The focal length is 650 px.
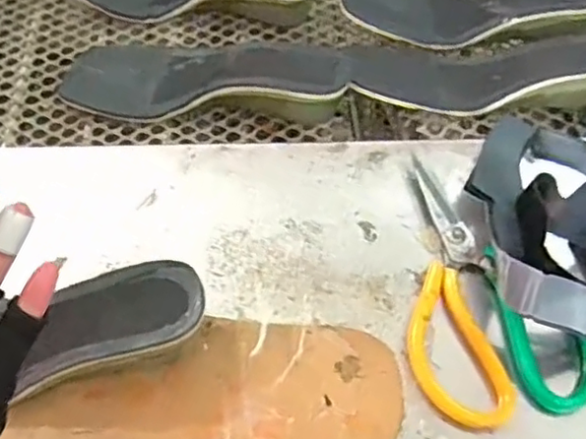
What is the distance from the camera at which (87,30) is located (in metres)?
0.591

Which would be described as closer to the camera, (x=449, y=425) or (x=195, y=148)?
(x=449, y=425)

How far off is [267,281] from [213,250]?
0.044 meters

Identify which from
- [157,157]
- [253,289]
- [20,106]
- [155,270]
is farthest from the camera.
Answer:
[20,106]

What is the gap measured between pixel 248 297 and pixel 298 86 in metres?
0.181

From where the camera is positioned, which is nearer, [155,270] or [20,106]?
[155,270]

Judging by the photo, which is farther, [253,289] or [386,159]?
[386,159]

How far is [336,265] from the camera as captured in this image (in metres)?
0.435

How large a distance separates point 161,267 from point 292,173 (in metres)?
0.134

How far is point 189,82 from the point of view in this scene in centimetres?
53.6

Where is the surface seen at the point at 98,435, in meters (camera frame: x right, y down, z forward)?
(-0.112, 0.125, 0.370)

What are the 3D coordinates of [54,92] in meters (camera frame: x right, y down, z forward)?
(-0.204, -0.109, 0.543)

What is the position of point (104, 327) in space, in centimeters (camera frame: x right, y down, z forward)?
(-10.9, 6.2, 37.0)

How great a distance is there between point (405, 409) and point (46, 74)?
40.5 centimetres

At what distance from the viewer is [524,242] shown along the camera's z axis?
444mm

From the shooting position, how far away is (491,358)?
39.6cm

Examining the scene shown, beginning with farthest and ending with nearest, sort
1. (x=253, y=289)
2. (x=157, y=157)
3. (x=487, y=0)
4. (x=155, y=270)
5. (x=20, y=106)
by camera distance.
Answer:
1. (x=487, y=0)
2. (x=20, y=106)
3. (x=157, y=157)
4. (x=253, y=289)
5. (x=155, y=270)

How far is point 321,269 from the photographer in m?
0.433

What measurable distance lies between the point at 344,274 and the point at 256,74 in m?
0.188

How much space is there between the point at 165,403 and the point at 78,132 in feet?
0.815

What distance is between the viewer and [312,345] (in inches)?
15.79

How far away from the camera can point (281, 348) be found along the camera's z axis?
40.0 centimetres

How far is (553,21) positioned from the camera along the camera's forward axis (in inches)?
22.36
